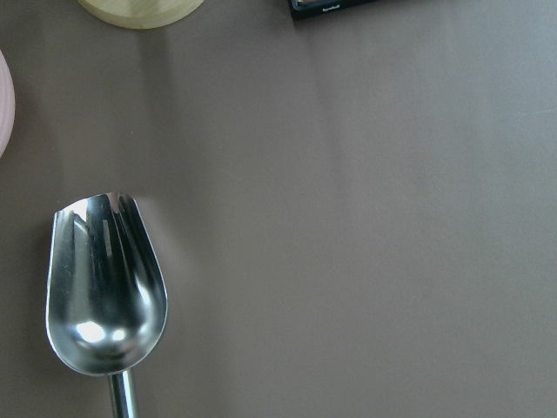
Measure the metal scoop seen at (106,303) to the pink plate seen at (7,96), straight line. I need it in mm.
177 millimetres
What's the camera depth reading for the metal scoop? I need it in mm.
328 millimetres
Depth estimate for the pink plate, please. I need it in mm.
305 millimetres
